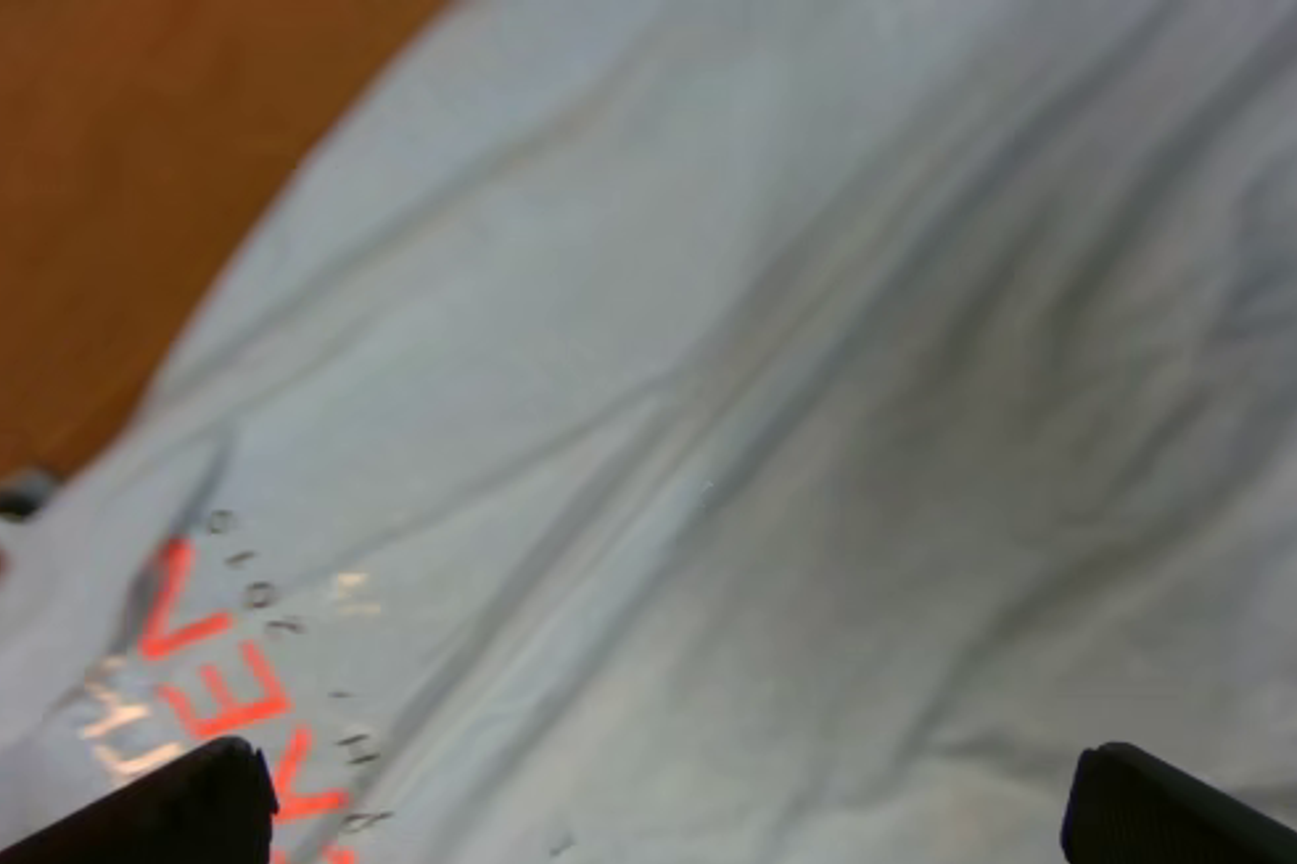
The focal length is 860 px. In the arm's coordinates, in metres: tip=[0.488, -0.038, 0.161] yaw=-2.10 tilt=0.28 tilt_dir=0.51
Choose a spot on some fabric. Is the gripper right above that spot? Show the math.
Fabric: at (820, 424)
Spot straight below the gripper: (813, 428)
Error right in the image ≈ 0.002 m
Error up in the image ≈ 0.002 m
Image right, in the arm's axes = (cos(yaw), sin(yaw)) = (cos(-2.10), sin(-2.10)) = (-0.505, -0.863)
Image up, in the arm's axes = (-sin(yaw), cos(yaw)) = (0.863, -0.505)
Move = error right · image right + error up · image up = 0.002 · (-0.505, -0.863) + 0.002 · (0.863, -0.505) = (0.001, -0.003) m
Goal = tip + move = (0.488, -0.038) + (0.001, -0.003) = (0.489, -0.041) m
Length of the move = √(0.001² + (-0.003)²) = 0.003 m
Lined up (within 0.02 m)? 0.003 < 0.02, so yes
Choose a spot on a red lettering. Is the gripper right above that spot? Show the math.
Red lettering: at (262, 709)
Spot straight below the gripper: (813, 428)
Error right in the image ≈ -0.216 m
Error up in the image ≈ -0.131 m
Image right, in the arm's axes = (cos(yaw), sin(yaw)) = (cos(-2.10), sin(-2.10)) = (-0.505, -0.863)
Image up, in the arm's axes = (-sin(yaw), cos(yaw)) = (0.863, -0.505)
Move = error right · image right + error up · image up = -0.216 · (-0.505, -0.863) + (-0.131) · (0.863, -0.505) = (-0.004, 0.253) m
Goal = tip + move = (0.488, -0.038) + (-0.004, 0.253) = (0.484, 0.215) m
Length of the move = √((-0.004)² + 0.253²) = 0.253 m
Lined up (within 0.02 m)? 0.253 ≥ 0.02, so no
